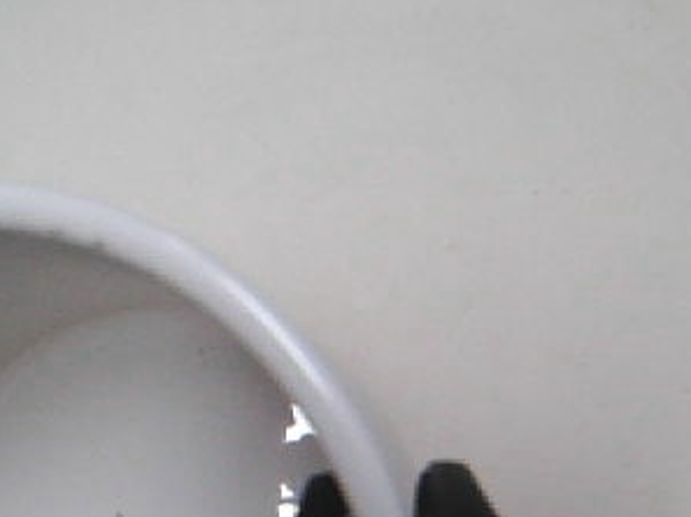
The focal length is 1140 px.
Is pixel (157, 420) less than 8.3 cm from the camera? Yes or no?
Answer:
no
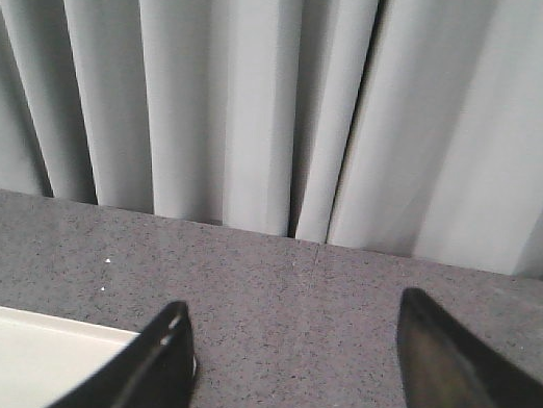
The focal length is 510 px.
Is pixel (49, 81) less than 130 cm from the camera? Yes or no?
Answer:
yes
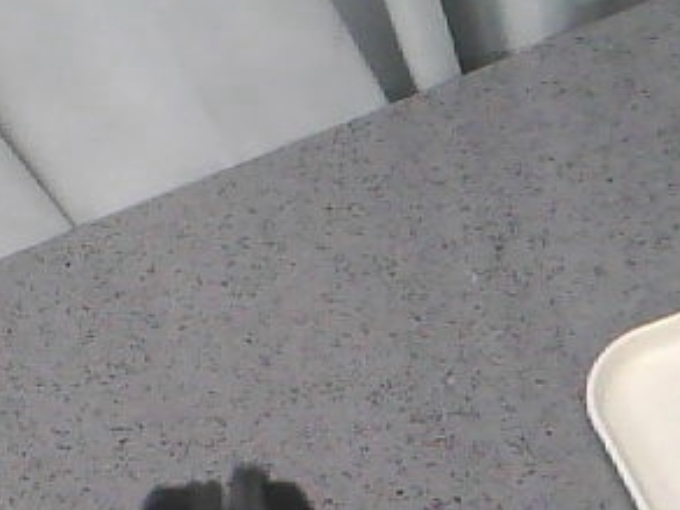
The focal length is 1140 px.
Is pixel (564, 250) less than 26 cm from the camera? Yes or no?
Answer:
no
